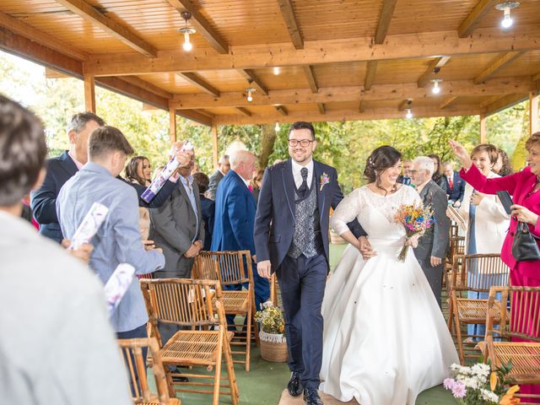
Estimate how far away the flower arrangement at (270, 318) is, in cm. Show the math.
Opposite edges: (268, 301), (268, 333)
True span ≈ 29.8 cm
Span in the image = 333 - 301 = 32 px
Focal length ≈ 460 px
Depth = focal length * true span / span in the image = 460 * 29.8 / 32 = 428.4 cm
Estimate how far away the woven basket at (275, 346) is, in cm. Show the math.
Opposite edges: (273, 333), (273, 362)
True span ≈ 27.0 cm
Span in the image = 362 - 333 = 29 px
Depth = focal length * true span / span in the image = 460 * 27.0 / 29 = 428.3 cm
